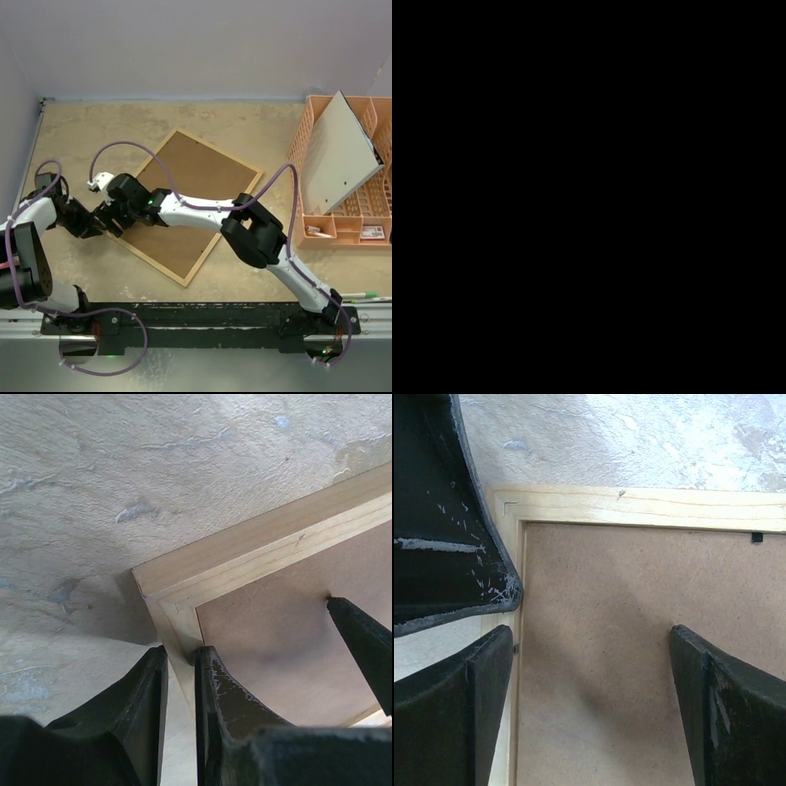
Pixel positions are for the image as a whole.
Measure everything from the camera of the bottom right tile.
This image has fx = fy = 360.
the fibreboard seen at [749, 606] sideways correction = right by 6.7 cm
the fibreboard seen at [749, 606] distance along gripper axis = 0.8 cm
